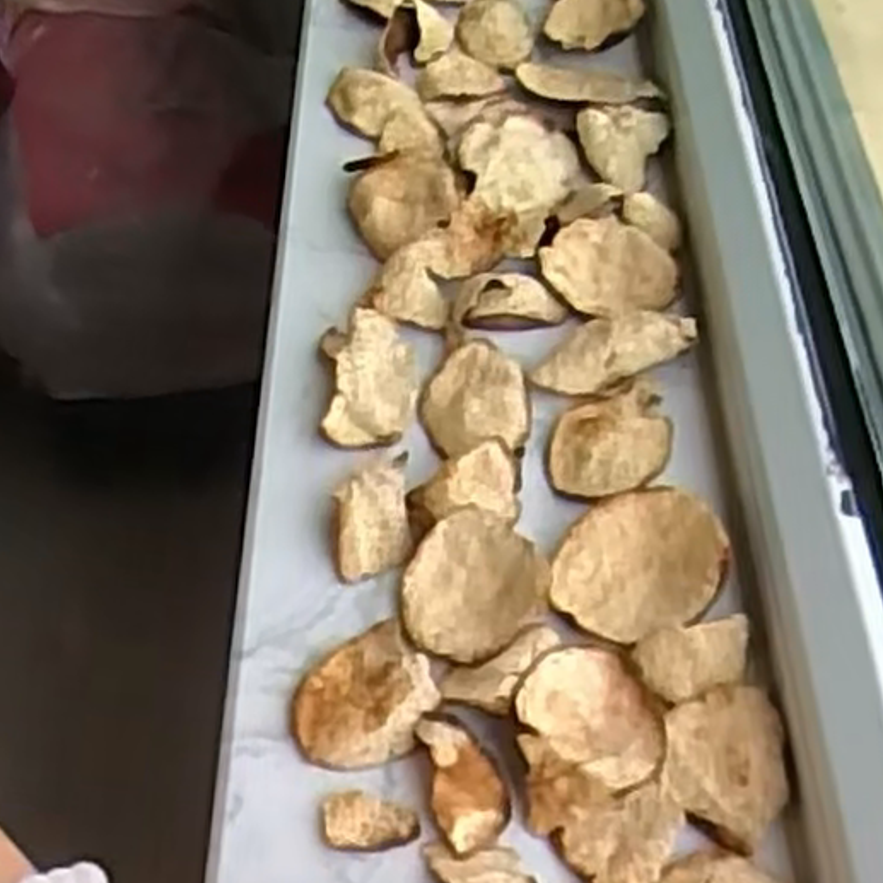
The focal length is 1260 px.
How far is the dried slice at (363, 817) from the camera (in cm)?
33.8
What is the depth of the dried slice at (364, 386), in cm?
43.3
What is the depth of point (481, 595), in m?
0.369
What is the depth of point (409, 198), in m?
0.480
